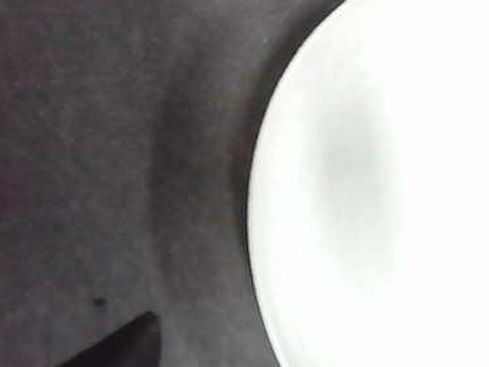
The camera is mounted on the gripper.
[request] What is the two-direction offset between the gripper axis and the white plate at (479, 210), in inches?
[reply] 2.3 inches to the right / 0.9 inches down
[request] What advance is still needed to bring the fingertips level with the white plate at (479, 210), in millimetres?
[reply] 115 millimetres
